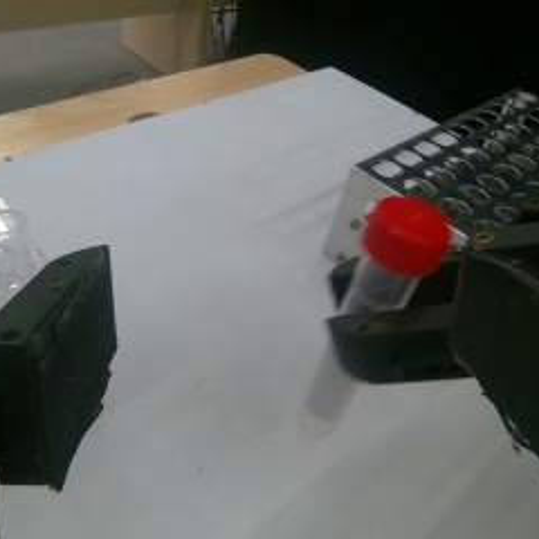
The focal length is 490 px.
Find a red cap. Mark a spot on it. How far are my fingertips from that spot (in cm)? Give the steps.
Where the fingertips would meet: pixel (276, 278), depth ≈ 11.2 cm
Red cap: pixel (407, 234), depth ≈ 11.9 cm
Ahead = object depth - fingertip depth = 11.9 - 11.2 = 0.7 cm
Right of the fingertips ≈ 3.3 cm
Down from the fingertips ≈ -1.0 cm
Distance = sqrt(ahead^2 + right^2 + down^2) = sqrt(0.7^2 + 3.3^2 + (-1.0)^2) = 3.5 cm
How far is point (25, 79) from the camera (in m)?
1.907
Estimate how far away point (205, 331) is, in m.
0.289
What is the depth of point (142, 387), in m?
0.257
